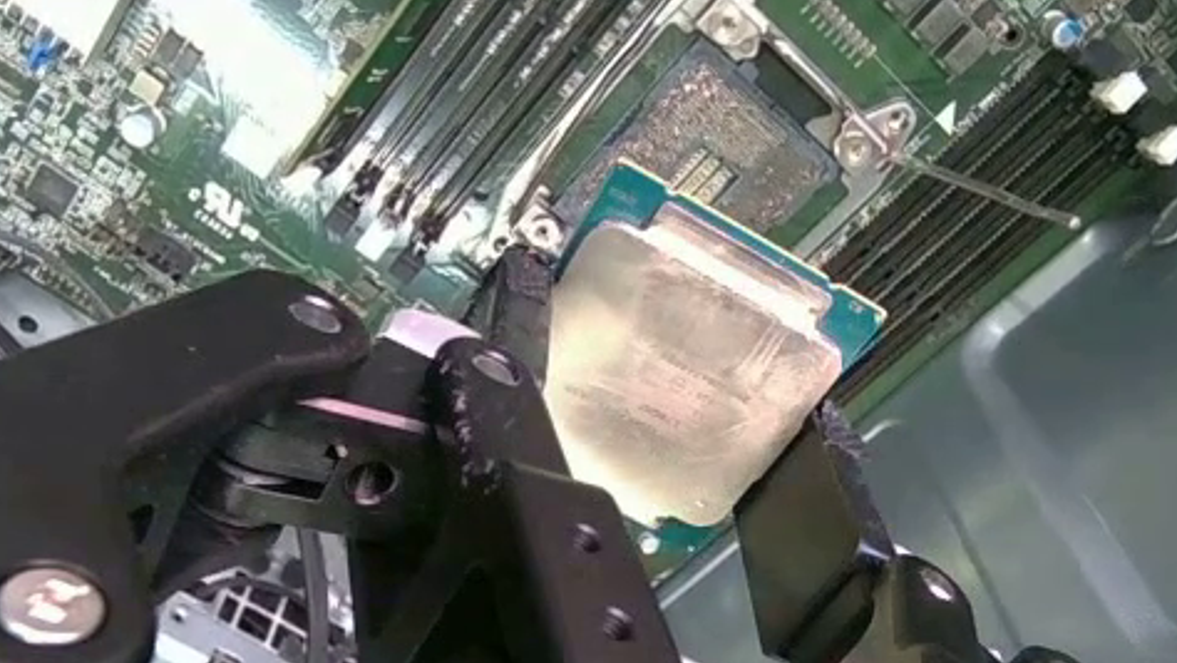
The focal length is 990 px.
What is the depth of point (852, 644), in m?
0.117
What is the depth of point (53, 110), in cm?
25.1
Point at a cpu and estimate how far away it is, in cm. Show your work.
Pixel: (691, 358)
Endpoints: (551, 292), (795, 435)
Apparent span = √((795 - 551)² + (435 - 292)²) = 283 px
Actual span ≈ 4.3 cm
Depth = focal length · actual span / apparent span = 990 · 4.3 / 283 = 15.0 cm
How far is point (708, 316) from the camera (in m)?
0.139
